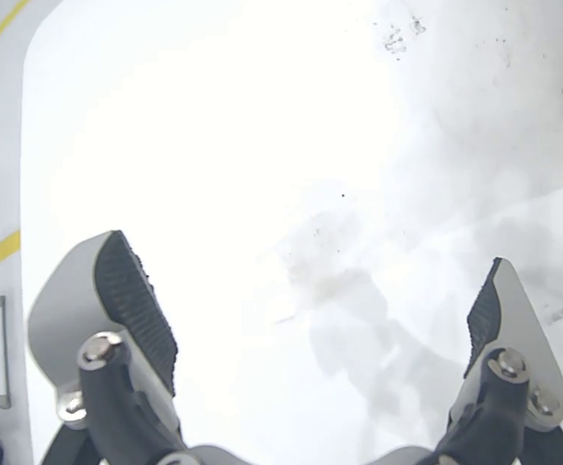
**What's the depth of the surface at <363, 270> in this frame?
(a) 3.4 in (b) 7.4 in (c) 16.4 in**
b

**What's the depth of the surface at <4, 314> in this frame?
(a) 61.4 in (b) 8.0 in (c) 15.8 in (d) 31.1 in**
a

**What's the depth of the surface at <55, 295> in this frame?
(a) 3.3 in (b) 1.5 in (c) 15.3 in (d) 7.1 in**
a

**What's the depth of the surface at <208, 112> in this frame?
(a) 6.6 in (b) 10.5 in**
b

